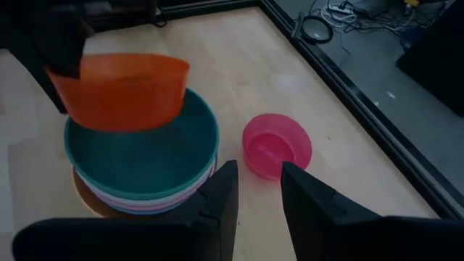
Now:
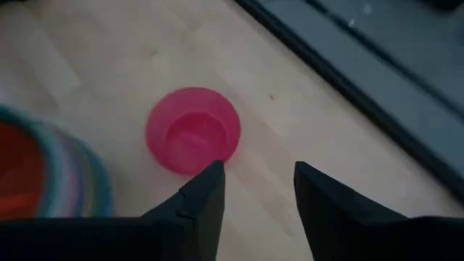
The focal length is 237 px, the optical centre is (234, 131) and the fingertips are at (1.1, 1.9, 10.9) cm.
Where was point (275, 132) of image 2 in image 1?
[329, 164]
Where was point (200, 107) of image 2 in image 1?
[276, 130]
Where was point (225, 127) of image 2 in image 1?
[294, 149]
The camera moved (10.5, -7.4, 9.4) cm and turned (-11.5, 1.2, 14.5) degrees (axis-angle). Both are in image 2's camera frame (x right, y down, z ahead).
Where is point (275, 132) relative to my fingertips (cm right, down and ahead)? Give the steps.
In image 1: (329, 164)
Lens distortion: small
Corrected for the turn = (329, 164) rotated by (11.5, -1.2, -14.5) degrees = (323, 93)
Parallax in x = 323 - 275 = 48 px
Pixels from centre = 323 - 234 = 89 px
Depth = (focal length * move right - pixels from centre * move ahead) / parallax = (237 * 10.5 - 89 * 9.4) / 48 = (2488.5 - 836.6) / 48 = 1651.9 / 48 = 34.4 cm
Right of the camera = (x - centre x) * depth / focal length = (275 - 234) * 34.4 / 237 = 6.0 cm
Down from the camera = (y - centre y) * depth / focal length = (132 - 131) * 34.4 / 237 = 0.1 cm
Offset = (right, down, depth) - fingertips = (6.0, 0.1, 34.4) - (1.1, 1.9, 10.9) = (4.9, -1.8, 23.5) cm
Is that point where the fingertips would close? no
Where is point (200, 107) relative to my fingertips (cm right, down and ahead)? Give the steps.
In image 1: (276, 130)
Lens distortion: small
Corrected for the turn = (276, 130) rotated by (11.5, -1.2, -14.5) degrees = (264, 72)
Parallax in x = 264 - 200 = 64 px
Pixels from centre = 264 - 234 = 30 px
Depth = (focal length * move right - pixels from centre * move ahead) / parallax = (237 * 10.5 - 30 * 9.4) / 64 = (2488.5 - 282) / 64 = 2206.5 / 64 = 34.5 cm
Right of the camera = (x - centre x) * depth / focal length = (200 - 234) * 34.5 / 237 = -4.9 cm
Down from the camera = (y - centre y) * depth / focal length = (107 - 131) * 34.5 / 237 = -3.5 cm
Offset = (right, down, depth) - fingertips = (-4.9, -3.5, 34.5) - (1.1, 1.9, 10.9) = (-6.0, -5.4, 23.6) cm
Is that point where the fingertips would close? no
